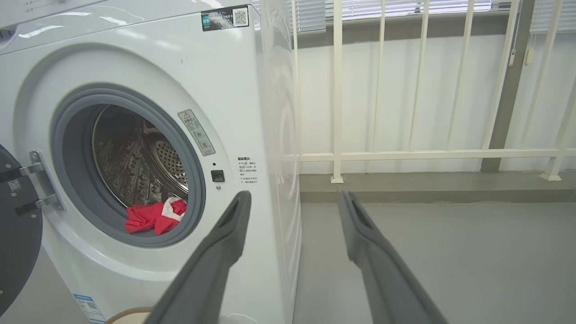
Prompt: How far is point (174,263) from where the picture was taken?
Response: 0.484 m

Prompt: the depth at the white railing @ (405,155)?
Response: 1.179 m

Prompt: Range to point (202,213)?
Response: 0.427 m

